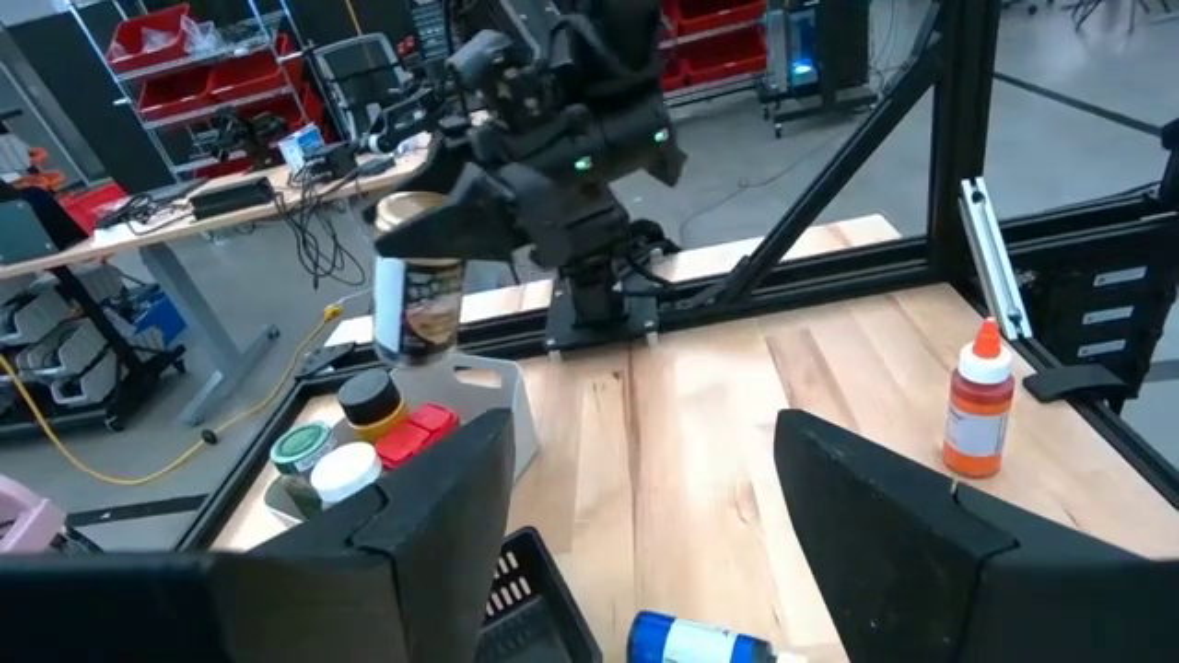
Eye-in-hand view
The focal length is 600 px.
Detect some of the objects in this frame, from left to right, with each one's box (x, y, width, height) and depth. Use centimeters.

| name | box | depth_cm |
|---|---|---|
| red plastic container | [59, 182, 68, 54] | 217.8 |
| red storage bin | [107, 4, 83, 68] | 380.6 |
| red storage bin | [138, 66, 76, 56] | 389.3 |
| red storage bin | [210, 33, 94, 70] | 375.6 |
| green lid jar | [269, 424, 66, 92] | 42.9 |
| white lid bottle | [309, 442, 72, 66] | 39.7 |
| black office chair | [315, 33, 94, 107] | 340.6 |
| black plastic basket | [475, 527, 127, 136] | 39.8 |
| red storage bin | [680, 28, 86, 57] | 431.0 |
| orange glue bottle | [943, 319, 72, 160] | 36.7 |

